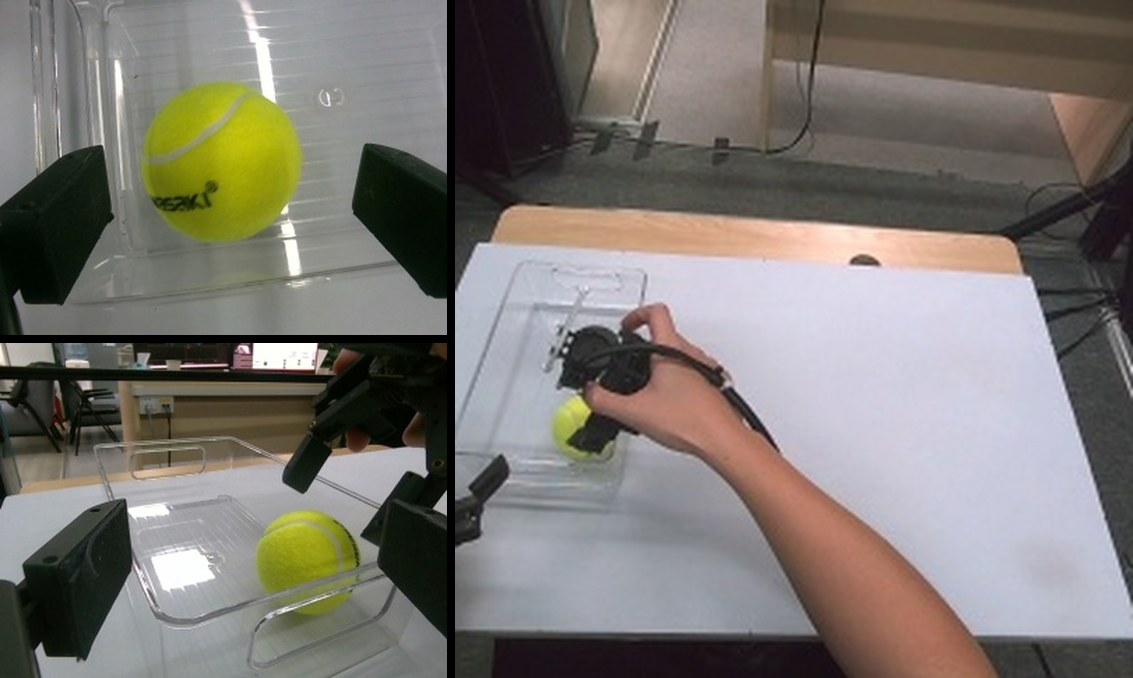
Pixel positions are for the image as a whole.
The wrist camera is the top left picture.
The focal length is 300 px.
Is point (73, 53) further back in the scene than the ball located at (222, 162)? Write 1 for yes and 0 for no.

1

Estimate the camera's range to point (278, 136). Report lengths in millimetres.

100 millimetres

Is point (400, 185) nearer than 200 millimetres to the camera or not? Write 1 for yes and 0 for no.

1

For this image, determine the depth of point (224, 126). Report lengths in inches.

3.7 inches

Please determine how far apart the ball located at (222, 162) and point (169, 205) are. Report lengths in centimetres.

3.2 centimetres

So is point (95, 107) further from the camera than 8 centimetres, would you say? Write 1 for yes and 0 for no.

1

